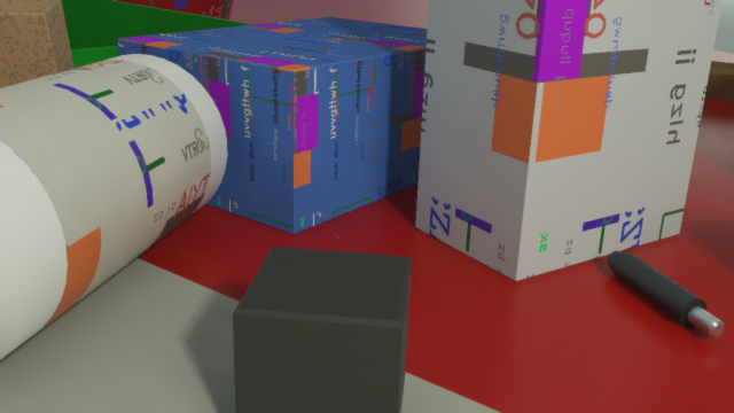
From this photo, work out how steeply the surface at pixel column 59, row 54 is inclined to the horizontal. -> Roughly 89°.
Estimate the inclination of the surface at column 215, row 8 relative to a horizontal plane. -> Roughly 77°.
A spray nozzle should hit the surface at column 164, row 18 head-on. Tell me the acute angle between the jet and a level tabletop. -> Roughly 0°.
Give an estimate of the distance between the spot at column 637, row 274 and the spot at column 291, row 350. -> Roughly 13.9 cm.
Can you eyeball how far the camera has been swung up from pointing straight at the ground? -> Roughly 70°.
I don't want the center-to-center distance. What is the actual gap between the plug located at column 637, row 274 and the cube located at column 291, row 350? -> Roughly 9.1 cm.
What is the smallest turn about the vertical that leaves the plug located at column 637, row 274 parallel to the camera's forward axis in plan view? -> Roughly 17°.
